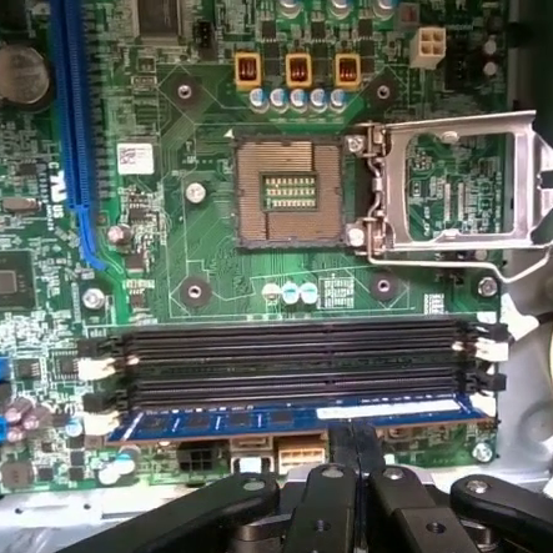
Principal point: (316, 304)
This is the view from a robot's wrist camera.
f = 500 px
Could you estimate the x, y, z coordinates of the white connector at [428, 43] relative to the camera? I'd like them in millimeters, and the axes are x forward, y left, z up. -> (174, -40, 93)
